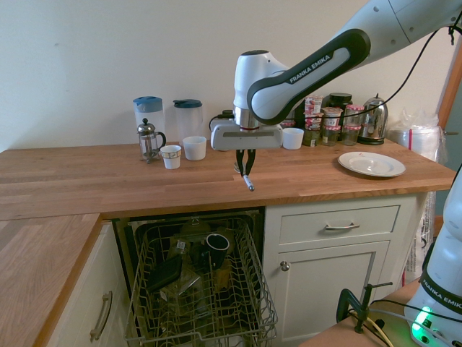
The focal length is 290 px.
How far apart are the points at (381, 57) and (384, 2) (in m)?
0.089
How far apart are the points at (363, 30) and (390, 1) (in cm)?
5.7
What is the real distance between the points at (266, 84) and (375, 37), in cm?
20.5
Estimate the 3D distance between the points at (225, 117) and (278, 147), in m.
0.173
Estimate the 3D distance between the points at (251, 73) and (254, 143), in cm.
19.7
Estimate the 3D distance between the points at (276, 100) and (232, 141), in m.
0.229
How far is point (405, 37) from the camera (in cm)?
49.8
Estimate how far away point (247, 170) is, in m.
0.850
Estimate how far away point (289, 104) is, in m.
0.578
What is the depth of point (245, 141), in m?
0.787
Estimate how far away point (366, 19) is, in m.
0.498
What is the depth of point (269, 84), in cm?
57.7
